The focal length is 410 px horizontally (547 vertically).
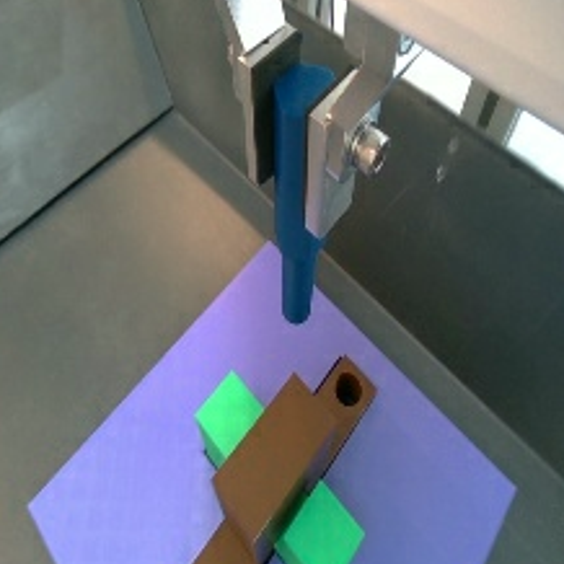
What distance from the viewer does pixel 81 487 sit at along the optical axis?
265mm

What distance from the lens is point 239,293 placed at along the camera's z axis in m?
0.332

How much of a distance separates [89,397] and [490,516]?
316mm

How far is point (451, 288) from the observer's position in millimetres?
340

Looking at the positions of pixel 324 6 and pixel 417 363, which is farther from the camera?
pixel 324 6

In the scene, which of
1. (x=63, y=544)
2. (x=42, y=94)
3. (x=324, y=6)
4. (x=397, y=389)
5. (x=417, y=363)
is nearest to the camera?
(x=63, y=544)

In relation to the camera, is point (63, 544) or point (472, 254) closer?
point (63, 544)

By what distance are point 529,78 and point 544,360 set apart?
30.2 centimetres

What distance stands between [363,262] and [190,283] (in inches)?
6.72

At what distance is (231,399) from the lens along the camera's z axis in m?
0.237

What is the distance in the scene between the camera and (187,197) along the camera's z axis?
0.446 m

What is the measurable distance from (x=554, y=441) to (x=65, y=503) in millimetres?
363

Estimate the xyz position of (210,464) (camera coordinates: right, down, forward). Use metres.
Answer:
(-0.048, 0.093, 0.274)

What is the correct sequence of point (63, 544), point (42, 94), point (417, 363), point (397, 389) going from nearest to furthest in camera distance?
point (63, 544)
point (397, 389)
point (417, 363)
point (42, 94)

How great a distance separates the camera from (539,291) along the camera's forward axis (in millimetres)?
294

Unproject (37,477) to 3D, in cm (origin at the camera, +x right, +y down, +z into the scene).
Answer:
(-19.5, 11.7, 31.8)

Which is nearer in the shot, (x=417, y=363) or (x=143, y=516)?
(x=143, y=516)

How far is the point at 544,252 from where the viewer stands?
283 mm

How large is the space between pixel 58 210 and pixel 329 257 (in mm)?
298

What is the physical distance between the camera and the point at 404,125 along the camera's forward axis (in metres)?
0.320

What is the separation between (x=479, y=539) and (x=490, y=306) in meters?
0.132

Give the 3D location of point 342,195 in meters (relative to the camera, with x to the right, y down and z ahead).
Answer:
(0.021, -0.023, 0.142)

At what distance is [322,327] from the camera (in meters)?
0.321
